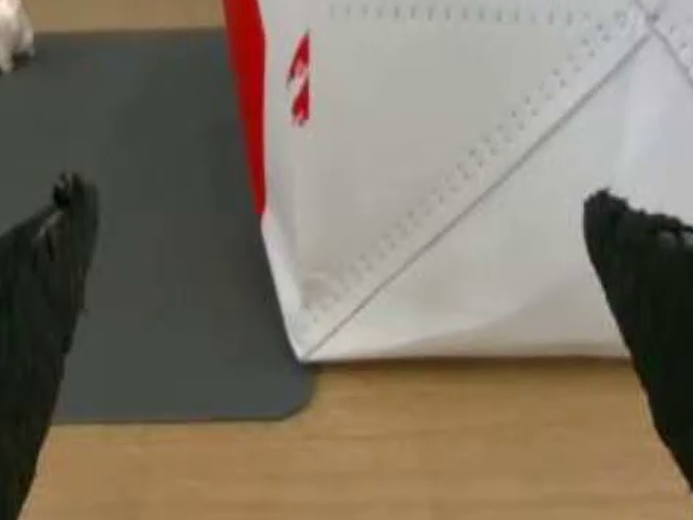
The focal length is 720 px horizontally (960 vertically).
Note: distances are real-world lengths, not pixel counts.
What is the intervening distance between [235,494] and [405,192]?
0.292ft

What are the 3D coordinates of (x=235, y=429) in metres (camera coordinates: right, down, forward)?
(-0.037, 0.042, 0.240)

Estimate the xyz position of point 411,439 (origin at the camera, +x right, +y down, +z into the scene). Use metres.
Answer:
(0.021, 0.044, 0.241)

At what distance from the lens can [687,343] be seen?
0.368 ft

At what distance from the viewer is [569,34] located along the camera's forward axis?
0.214 metres

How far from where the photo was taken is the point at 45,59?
0.528 m

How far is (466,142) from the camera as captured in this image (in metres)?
0.227

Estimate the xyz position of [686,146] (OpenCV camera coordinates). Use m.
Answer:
(0.104, -0.026, 0.230)

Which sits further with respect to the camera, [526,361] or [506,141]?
[526,361]

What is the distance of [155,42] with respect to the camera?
56.8cm

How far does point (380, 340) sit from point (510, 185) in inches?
2.37

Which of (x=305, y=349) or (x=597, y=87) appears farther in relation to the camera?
(x=305, y=349)

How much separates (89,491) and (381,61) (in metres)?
0.133

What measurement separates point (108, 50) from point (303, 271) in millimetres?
364

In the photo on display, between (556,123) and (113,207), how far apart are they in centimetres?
22.0

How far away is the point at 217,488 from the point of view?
0.724 feet

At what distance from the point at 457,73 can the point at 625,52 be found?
0.049m

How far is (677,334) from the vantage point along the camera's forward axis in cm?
11.4

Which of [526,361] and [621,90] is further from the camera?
[526,361]

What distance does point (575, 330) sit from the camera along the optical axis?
253 millimetres

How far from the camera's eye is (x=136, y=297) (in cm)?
29.3
